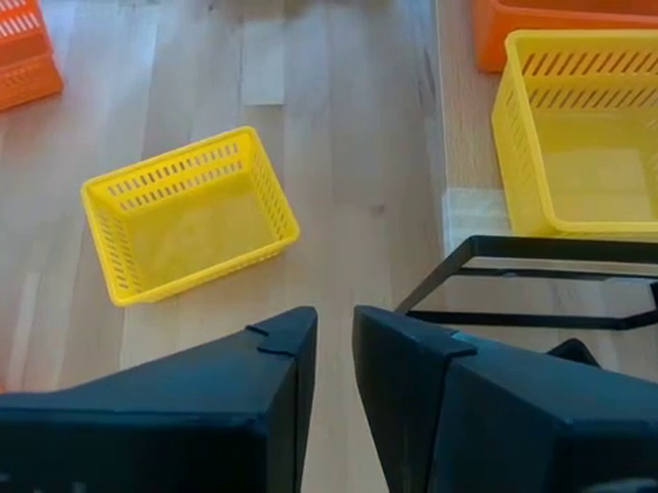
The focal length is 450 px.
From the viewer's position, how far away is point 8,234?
38.4cm

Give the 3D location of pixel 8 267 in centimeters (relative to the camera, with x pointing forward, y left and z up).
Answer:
(37.4, 28.9, -1.9)

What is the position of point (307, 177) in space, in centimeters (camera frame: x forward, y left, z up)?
(43.5, 2.2, 6.8)

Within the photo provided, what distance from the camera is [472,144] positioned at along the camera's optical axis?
29.7 centimetres

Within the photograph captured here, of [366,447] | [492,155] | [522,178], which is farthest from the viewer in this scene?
[366,447]

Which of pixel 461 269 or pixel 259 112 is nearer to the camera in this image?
pixel 461 269

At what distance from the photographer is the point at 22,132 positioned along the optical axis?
42.1cm

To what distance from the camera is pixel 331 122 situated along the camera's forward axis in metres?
0.459

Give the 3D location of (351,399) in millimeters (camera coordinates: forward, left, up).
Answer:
(369, -18, -127)

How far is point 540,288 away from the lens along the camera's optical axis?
1.371 ft

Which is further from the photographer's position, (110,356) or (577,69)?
(110,356)

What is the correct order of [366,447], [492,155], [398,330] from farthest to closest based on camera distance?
[366,447]
[492,155]
[398,330]

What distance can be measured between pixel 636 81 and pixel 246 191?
30.3 cm

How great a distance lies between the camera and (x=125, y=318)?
0.371 metres

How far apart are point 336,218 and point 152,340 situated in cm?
19.8

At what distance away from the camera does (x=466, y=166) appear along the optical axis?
11.44 inches

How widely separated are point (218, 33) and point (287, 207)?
26.0 centimetres

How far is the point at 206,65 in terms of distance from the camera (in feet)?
1.541

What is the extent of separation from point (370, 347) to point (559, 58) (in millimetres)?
247

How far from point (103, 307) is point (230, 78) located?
268 millimetres

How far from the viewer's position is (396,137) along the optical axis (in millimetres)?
460

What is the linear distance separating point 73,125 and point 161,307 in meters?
0.217
